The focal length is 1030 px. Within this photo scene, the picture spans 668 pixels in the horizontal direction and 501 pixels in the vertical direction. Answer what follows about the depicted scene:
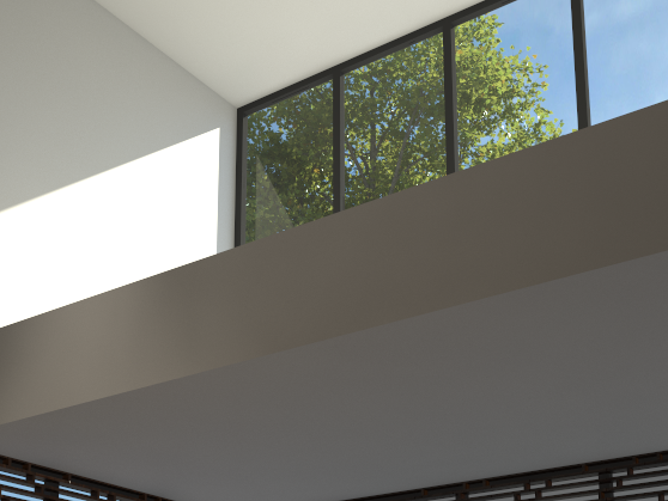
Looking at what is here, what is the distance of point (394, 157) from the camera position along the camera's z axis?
7.15 metres

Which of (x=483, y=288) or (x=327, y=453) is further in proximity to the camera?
(x=327, y=453)

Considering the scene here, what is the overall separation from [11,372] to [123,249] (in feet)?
6.25

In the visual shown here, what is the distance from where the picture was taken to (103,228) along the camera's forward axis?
6.61 meters

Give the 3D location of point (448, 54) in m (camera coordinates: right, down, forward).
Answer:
(0.74, -1.22, 7.17)

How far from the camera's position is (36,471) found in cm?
551

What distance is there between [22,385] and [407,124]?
11.1 feet

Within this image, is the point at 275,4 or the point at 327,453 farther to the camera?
the point at 275,4

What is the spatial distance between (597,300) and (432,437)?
1.68 meters

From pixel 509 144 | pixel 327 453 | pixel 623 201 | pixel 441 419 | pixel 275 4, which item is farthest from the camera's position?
pixel 275 4

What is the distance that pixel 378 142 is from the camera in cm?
727

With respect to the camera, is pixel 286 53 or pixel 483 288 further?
pixel 286 53

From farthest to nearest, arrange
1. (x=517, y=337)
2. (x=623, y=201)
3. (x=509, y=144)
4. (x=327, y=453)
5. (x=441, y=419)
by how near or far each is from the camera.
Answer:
(x=509, y=144) → (x=327, y=453) → (x=441, y=419) → (x=517, y=337) → (x=623, y=201)

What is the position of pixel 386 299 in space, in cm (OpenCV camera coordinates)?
(19, 18, 377)

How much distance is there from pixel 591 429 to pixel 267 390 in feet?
5.35

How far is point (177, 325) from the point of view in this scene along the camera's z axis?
4.35m

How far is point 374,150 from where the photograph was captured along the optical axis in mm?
7276

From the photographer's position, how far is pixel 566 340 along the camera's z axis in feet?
12.7

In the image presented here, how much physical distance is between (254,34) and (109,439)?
11.1ft

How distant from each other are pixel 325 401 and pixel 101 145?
2985mm

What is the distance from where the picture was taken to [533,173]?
3.62 metres

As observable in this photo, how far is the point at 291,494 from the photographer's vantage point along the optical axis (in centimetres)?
611

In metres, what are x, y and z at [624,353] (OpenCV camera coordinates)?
(1.12, 0.39, 4.00)
